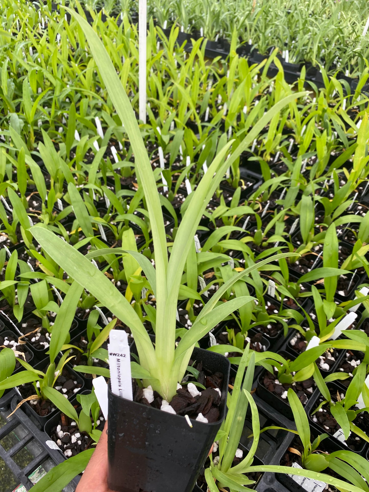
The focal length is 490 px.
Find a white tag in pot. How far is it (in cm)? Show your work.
Pixel: (120, 364)
Edges: (116, 330), (123, 397)
Size in pixels = √((123 - 116)² + (397 - 330)²) = 67 px
True size ≈ 4.9 cm
Depth = focal length · true size / size in pixels = 490 · 4.9 / 67 = 35.8 cm
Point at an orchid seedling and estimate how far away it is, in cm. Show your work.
Pixel: (165, 272)
Edges: (85, 21), (168, 399)
Size in pixels = √((168 - 85)² + (399 - 21)²) = 387 px
True size ≈ 29.3 cm
Depth = focal length · true size / size in pixels = 490 · 29.3 / 387 = 37.1 cm
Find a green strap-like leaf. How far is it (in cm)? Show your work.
Pixel: (97, 288)
Edges: (35, 226), (155, 361)
Size in pixels = √((155 - 35)² + (361 - 226)²) = 181 px
True size ≈ 13.0 cm
Depth = focal length · true size / size in pixels = 490 · 13.0 / 181 = 35.2 cm
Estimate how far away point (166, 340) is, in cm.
39.7
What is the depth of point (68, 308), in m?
0.543
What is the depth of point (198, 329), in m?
0.386
